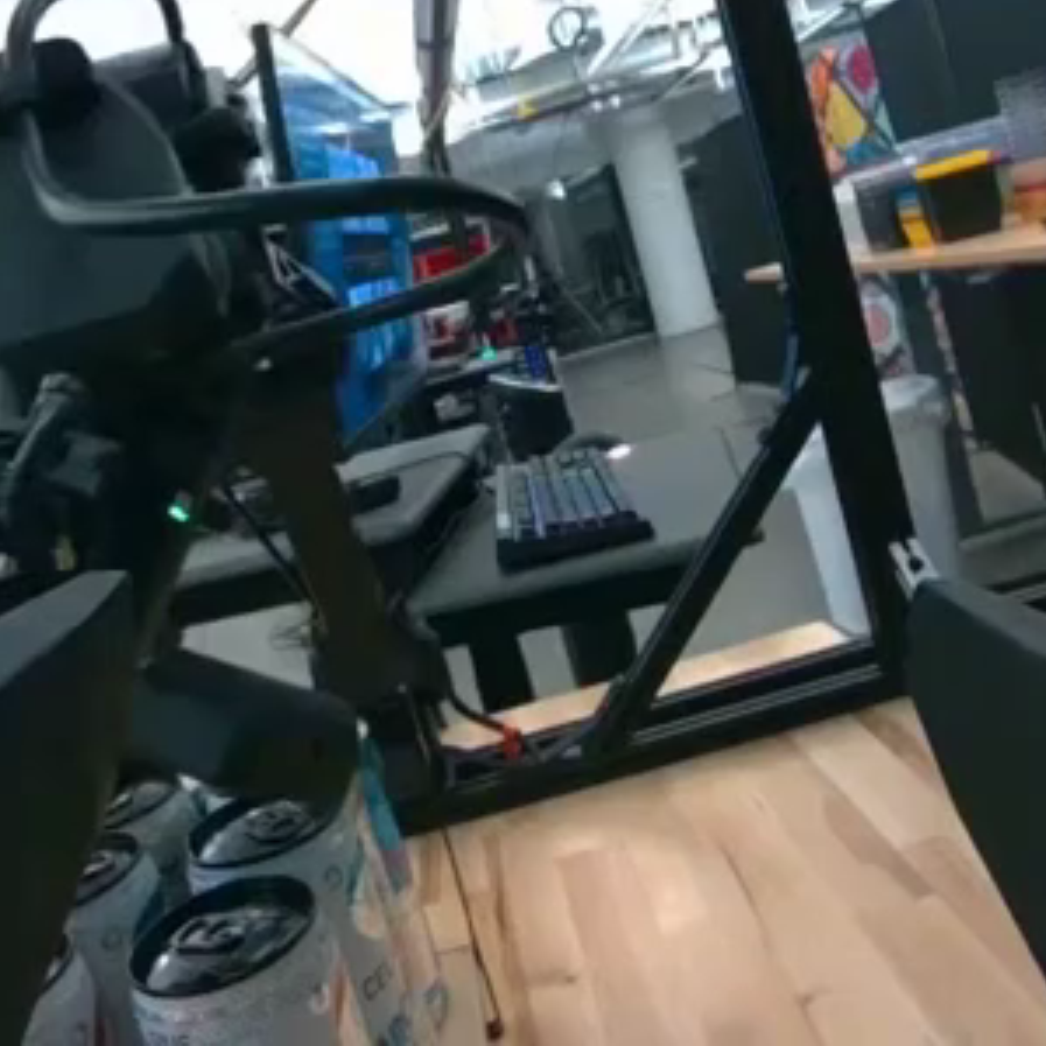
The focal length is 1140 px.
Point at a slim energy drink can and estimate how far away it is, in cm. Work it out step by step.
Position in the image: (239, 963)
Opposite edges: (131, 962), (341, 962)
Apparent size = 341 - 131 = 210 px
Physical size ≈ 5.9 cm
Depth = focal length * physical size / apparent size = 1140 * 5.9 / 210 = 32.0 cm
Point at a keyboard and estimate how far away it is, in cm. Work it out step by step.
Position in the image: (564, 505)
Opposite edges: (498, 520), (624, 490)
Apparent size = sqrt((624 - 498)^2 + (520 - 490)^2) = 130 px
Physical size ≈ 14.3 cm
Depth = focal length * physical size / apparent size = 1140 * 14.3 / 130 = 125.4 cm
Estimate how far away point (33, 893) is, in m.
0.084
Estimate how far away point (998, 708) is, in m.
0.092
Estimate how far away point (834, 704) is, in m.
0.795
